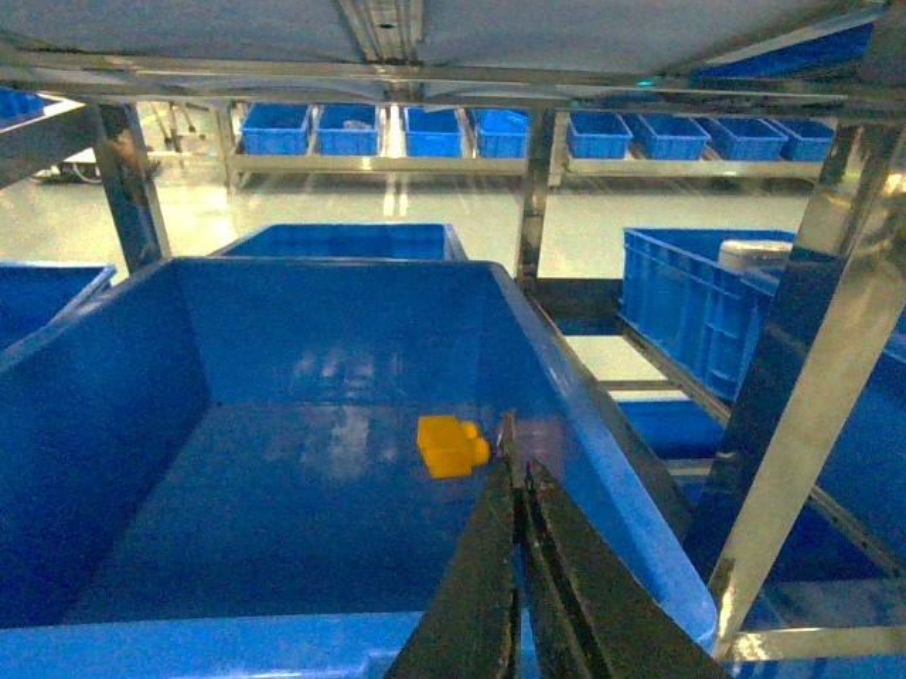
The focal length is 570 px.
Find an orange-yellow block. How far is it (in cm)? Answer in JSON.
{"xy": [450, 444], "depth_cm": 53.6}
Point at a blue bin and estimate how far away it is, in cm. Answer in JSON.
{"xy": [215, 477], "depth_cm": 52.7}
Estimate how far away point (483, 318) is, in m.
0.615
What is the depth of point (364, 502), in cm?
50.3
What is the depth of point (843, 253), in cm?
24.6
